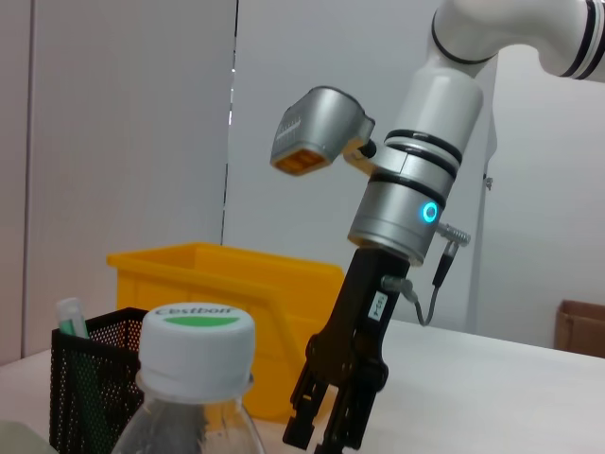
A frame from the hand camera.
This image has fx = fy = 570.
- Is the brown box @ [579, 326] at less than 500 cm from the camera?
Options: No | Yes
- Yes
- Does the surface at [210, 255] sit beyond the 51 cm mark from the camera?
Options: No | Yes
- Yes
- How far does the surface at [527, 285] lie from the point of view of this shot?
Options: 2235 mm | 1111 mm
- 2235 mm
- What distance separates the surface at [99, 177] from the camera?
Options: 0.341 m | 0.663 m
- 0.663 m
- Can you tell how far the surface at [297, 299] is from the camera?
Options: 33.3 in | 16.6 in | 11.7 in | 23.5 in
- 23.5 in
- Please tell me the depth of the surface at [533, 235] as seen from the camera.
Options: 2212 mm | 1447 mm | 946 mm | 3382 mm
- 2212 mm
